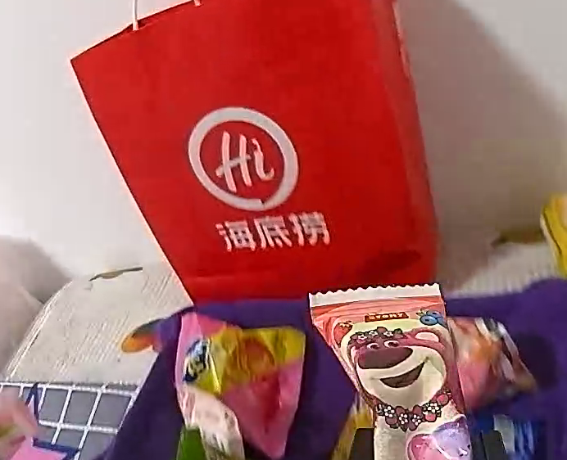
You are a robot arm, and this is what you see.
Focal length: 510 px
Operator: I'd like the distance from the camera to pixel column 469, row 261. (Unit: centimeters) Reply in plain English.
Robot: Estimated at 42.9cm.
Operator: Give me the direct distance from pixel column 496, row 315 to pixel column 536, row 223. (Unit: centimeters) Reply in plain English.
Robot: Roughly 16.6cm.
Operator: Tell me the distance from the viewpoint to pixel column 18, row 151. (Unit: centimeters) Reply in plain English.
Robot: That's 57.3cm.
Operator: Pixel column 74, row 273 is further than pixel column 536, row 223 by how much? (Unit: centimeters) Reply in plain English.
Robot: Around 22.1cm deeper.
